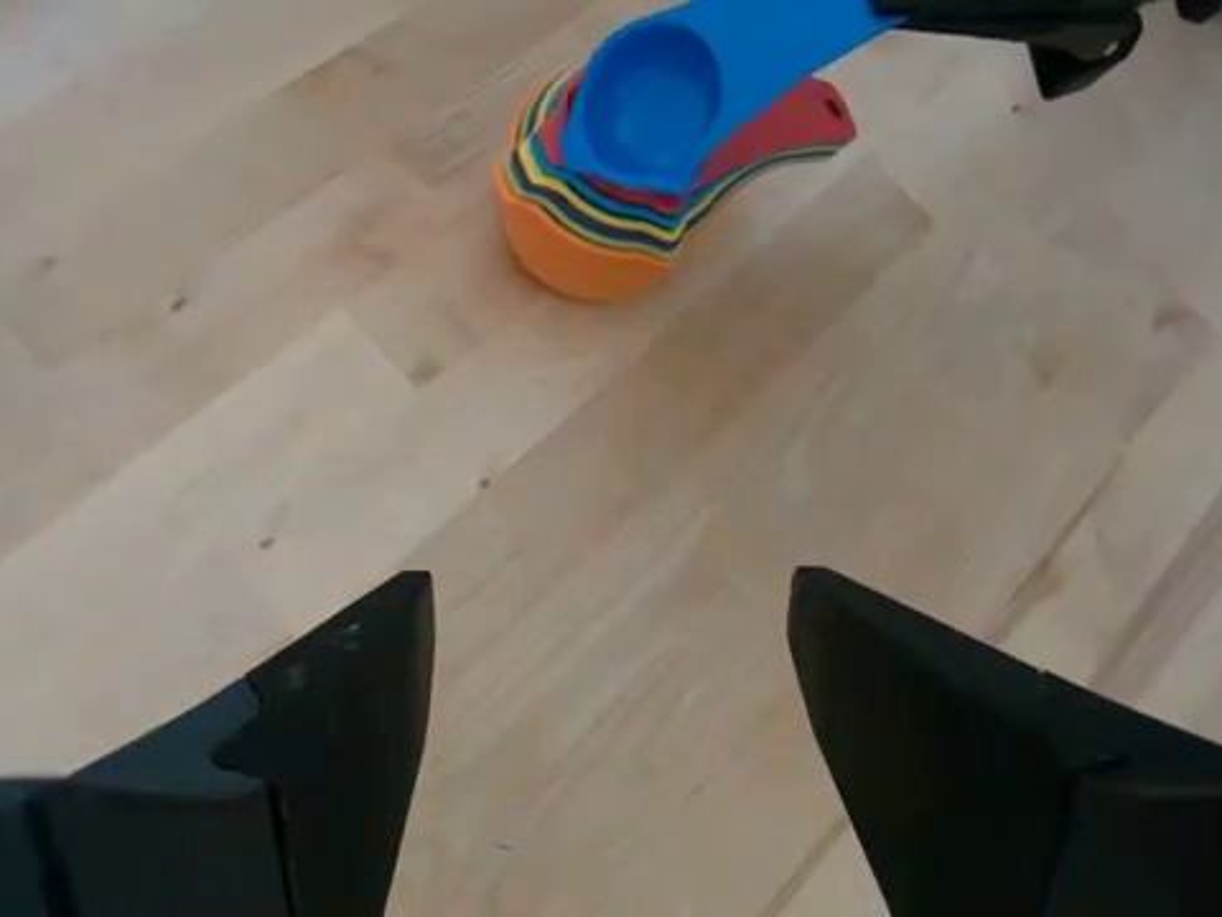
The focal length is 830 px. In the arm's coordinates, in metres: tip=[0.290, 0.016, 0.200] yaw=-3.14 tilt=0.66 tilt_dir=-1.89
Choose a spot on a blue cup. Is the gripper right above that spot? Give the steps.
Blue cup: at (655, 103)
Going straight down, the gripper lands at: (430, 664)
Error right in the image ≈ 0.059 m
Error up in the image ≈ 0.180 m
Image right, in the arm's axes = (cos(yaw), sin(yaw)) = (cos(-3.14), sin(-3.14)) = (-1.000, -0.002)
Image up, in the arm's axes = (-sin(yaw), cos(yaw)) = (0.002, -1.000)
Move = error right · image right + error up · image up = 0.059 · (-1.000, -0.002) + 0.180 · (0.002, -1.000) = (-0.059, -0.180) m
New position = tip + move = (0.290, 0.016) + (-0.059, -0.180) = (0.231, -0.164) m
Distance to move = √((-0.059)² + (-0.180)²) = 0.189 m
Lined up (within 0.02 m)? 0.189 ≥ 0.02, so no
